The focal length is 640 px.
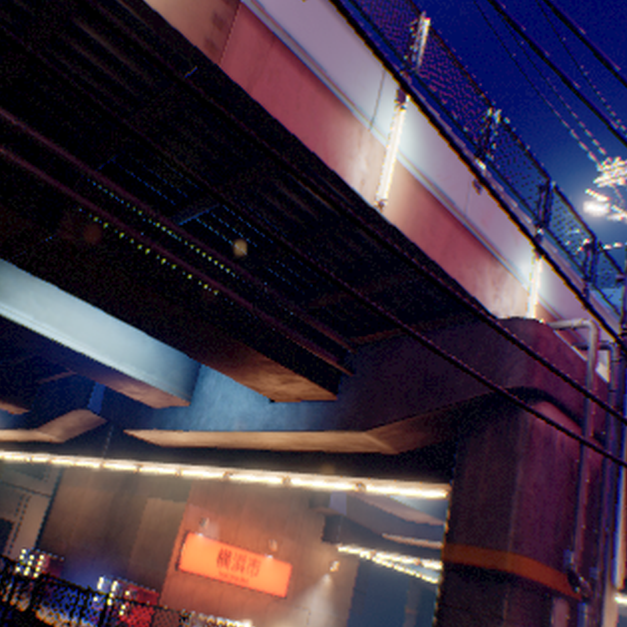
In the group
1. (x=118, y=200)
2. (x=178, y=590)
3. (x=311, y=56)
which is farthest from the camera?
(x=178, y=590)

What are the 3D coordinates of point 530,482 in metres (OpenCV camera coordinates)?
(3.71, 3.00, 11.48)

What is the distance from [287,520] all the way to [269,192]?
2317 cm

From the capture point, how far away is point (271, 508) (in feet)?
98.1

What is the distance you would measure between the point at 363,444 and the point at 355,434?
0.76 meters

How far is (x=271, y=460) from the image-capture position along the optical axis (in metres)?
16.8

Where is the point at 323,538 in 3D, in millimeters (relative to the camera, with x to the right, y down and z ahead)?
(431, 11576, 32006)

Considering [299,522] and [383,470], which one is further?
[299,522]

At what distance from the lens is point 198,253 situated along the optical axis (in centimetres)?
1191

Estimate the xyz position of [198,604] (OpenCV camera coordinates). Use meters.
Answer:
(-4.97, 12.54, 25.96)

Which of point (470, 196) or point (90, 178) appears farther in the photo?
point (470, 196)

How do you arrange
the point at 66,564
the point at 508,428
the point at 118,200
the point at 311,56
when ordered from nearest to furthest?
the point at 311,56, the point at 118,200, the point at 508,428, the point at 66,564

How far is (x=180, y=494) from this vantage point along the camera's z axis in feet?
87.9

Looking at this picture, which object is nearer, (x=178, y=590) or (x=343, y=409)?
(x=343, y=409)

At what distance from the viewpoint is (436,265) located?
11.4 metres

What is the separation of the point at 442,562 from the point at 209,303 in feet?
20.9

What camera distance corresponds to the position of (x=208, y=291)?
12.0m

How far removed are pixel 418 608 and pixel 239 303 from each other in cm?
5731

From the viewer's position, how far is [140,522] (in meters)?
27.8

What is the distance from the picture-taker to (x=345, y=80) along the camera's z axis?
10.0m

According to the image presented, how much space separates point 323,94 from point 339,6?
6.40m

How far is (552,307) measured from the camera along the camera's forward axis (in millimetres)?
14606

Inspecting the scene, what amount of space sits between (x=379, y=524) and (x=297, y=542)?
4.69m
